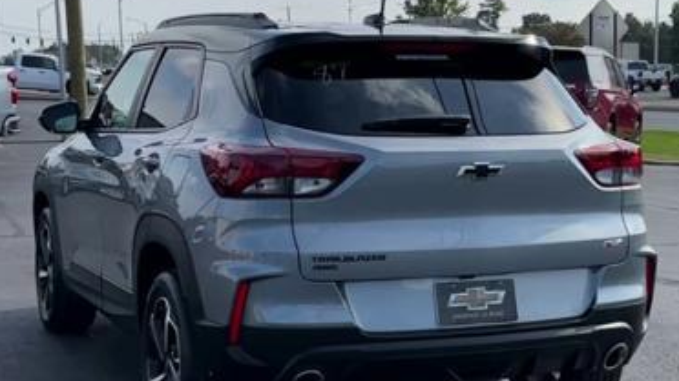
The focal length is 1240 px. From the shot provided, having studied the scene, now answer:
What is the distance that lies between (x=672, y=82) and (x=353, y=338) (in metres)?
61.2

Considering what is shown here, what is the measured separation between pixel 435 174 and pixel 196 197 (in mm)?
926

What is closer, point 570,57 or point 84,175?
point 84,175

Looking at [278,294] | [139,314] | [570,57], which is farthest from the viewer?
[570,57]

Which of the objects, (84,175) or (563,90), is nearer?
(563,90)

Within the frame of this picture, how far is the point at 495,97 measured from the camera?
16.5 ft

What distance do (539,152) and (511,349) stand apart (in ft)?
2.58

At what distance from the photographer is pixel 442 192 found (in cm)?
469

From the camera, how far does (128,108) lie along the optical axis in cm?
615

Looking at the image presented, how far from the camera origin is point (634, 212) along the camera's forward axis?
5175 mm

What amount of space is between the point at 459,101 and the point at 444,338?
3.17 ft

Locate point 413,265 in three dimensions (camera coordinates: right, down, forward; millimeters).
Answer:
(276, 279, 4605)

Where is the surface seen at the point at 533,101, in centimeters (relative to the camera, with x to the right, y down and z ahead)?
(80, -37, 512)

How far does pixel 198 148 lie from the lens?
4.89 metres

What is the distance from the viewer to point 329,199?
4538 mm

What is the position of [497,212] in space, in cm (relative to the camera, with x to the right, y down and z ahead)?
(61, 8, 478)

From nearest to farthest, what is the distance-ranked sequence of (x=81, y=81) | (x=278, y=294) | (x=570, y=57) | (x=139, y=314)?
1. (x=278, y=294)
2. (x=139, y=314)
3. (x=570, y=57)
4. (x=81, y=81)

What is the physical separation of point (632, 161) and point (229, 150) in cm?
170

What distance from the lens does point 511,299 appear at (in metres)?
4.76

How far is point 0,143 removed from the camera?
83.6 feet

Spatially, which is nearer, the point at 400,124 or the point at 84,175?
the point at 400,124

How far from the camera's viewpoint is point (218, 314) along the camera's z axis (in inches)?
182

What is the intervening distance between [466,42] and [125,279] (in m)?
1.99
